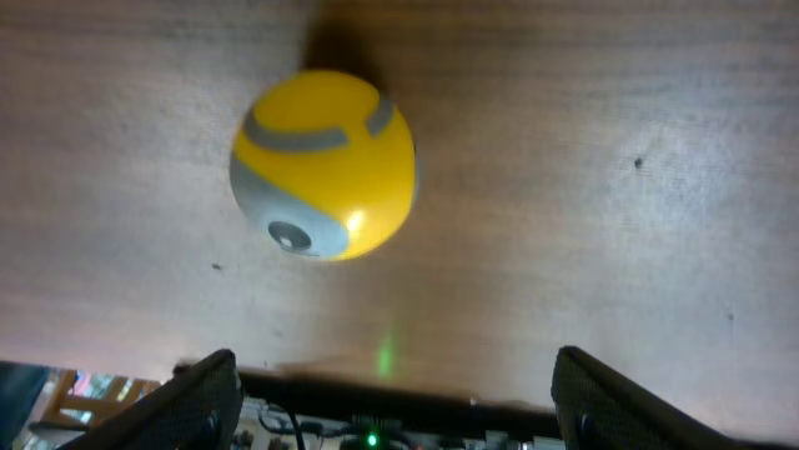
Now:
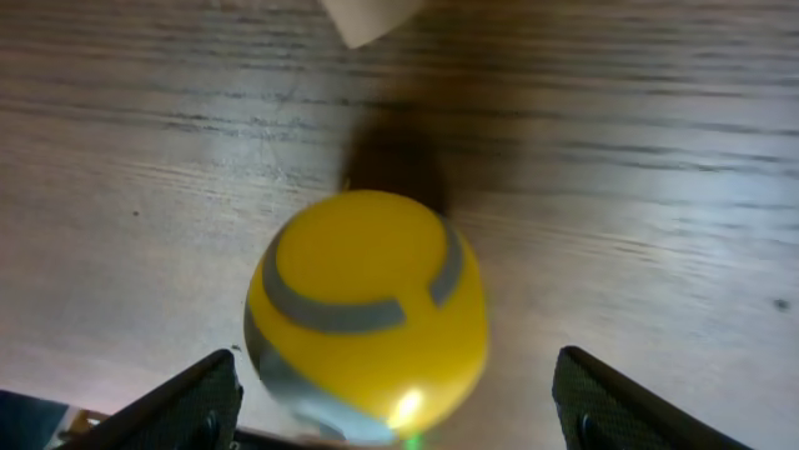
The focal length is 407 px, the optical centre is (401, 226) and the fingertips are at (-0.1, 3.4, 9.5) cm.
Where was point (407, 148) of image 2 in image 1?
[351, 40]
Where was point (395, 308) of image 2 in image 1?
[340, 133]
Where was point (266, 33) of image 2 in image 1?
out of view
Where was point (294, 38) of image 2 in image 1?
out of view
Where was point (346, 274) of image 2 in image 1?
[306, 118]
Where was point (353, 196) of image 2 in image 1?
[310, 75]
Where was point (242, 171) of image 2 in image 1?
[219, 76]
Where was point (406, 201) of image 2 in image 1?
[350, 76]
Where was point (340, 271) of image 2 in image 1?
[302, 117]
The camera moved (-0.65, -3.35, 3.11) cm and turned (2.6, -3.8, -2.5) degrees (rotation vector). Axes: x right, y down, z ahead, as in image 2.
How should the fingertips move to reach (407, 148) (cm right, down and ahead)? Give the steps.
In image 1: (351, 40)
Lens distortion: small
Corrected for the turn = (351, 40) rotated by (-2.6, 3.8, 2.5) degrees = (386, 61)
Shift in y = 61 − 148 = -87 px
Pixels from centre = 61 − 226 = -165 px
Depth = (focal length × move down − pixels from centre × move ahead) / shift = (407 × (-3.35) − (-165) × 3.11) / (-87) = (-1363.45 − (-513.15)) / (-87) = -850.3 / (-87) = 9.8 cm
Right of the camera = (x − centre x) × depth / focal length = (407 − 401) × 9.8 / 407 = 0.1 cm
Down from the camera = (y − centre y) × depth / focal length = (148 − 226) × 9.8 / 407 = -1.9 cm
From the fingertips = (right, down, depth) − fingertips = (0.1, -1.9, 9.8) − (-0.1, 3.4, 9.5) = (0.2, -5.3, 0.3) cm
If I closed now, would that point be between the fingertips? no
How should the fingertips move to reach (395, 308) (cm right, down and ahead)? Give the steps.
In image 1: (340, 133)
Lens distortion: small
Corrected for the turn = (340, 133) rotated by (-2.6, 3.8, 2.5) degrees = (371, 151)
Shift in y = 151 − 308 = -157 px
Pixels from centre = 151 − 226 = -75 px
Depth = (focal length × move down − pixels from centre × move ahead) / shift = (407 × (-3.35) − (-75) × 3.11) / (-157) = (-1363.45 − (-233.25)) / (-157) = -1130.2 / (-157) = 7.2 cm
Right of the camera = (x − centre x) × depth / focal length = (395 − 401) × 7.2 / 407 = -0.1 cm
Down from the camera = (y − centre y) × depth / focal length = (308 − 226) × 7.2 / 407 = 1.5 cm
From the fingertips = (right, down, depth) − fingertips = (-0.1, 1.5, 7.2) − (-0.1, 3.4, 9.5) = (0.0, -1.9, -2.3) cm
If I closed now, would that point be between the fingertips? no
